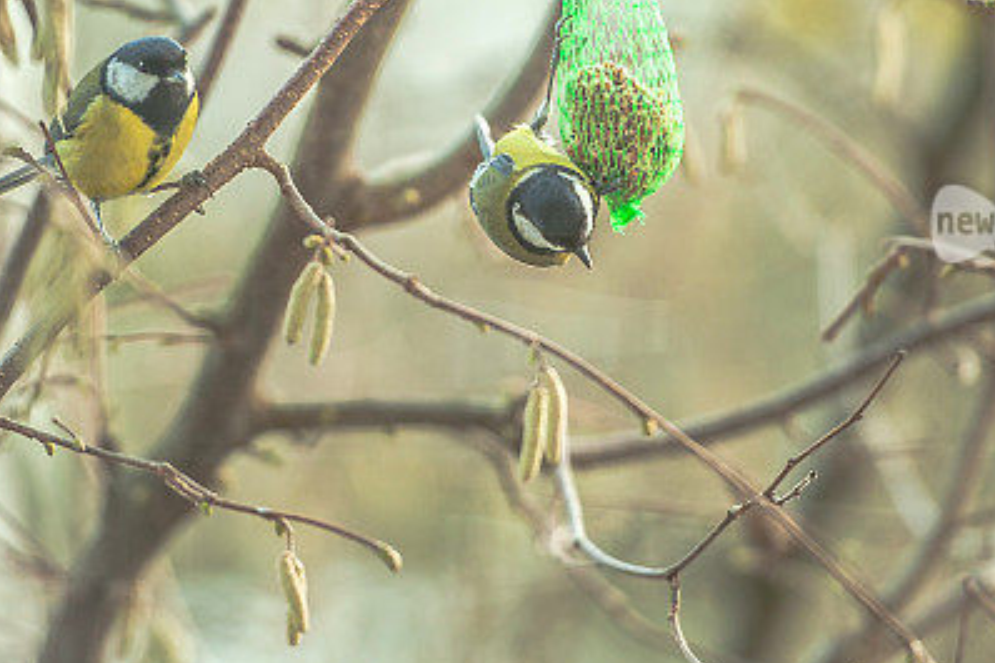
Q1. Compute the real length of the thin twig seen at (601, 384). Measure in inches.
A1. Around 14.5 inches long.

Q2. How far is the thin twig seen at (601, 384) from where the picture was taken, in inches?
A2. Its depth is about 41.9 inches.

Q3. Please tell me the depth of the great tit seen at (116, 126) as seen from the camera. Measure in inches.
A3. Roughly 41.0 inches from the viewpoint.

